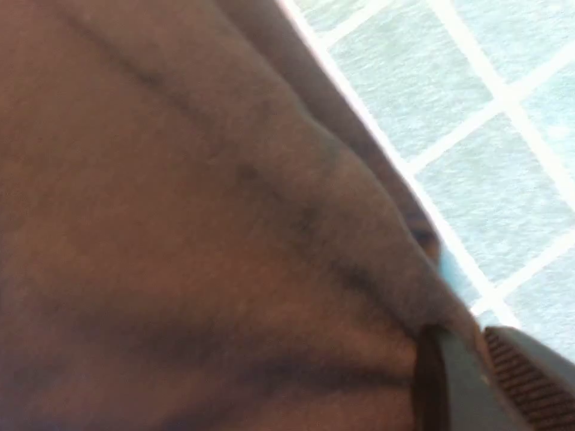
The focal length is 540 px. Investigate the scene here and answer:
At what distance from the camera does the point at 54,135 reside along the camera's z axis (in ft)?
0.524

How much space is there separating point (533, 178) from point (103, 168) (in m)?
0.131

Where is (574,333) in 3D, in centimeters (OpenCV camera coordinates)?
(8.7, 3.6, 16.8)

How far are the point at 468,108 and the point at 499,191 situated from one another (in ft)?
0.091

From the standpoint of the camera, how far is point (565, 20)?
0.175 meters

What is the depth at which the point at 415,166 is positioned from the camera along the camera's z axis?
0.557 ft

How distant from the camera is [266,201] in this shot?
161 mm

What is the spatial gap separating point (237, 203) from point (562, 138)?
0.337ft

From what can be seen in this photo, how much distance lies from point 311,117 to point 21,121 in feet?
0.283

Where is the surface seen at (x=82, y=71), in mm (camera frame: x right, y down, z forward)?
(-61, -43, 162)

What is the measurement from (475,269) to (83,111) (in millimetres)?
127

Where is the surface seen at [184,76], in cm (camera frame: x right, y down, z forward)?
(-3.1, -4.1, 16.2)

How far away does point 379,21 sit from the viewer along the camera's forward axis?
0.563ft

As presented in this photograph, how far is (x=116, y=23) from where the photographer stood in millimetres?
162

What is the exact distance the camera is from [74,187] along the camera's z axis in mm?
159

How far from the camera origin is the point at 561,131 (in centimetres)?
17.2

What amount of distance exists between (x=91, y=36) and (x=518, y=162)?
5.34 inches

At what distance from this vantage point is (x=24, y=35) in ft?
0.530
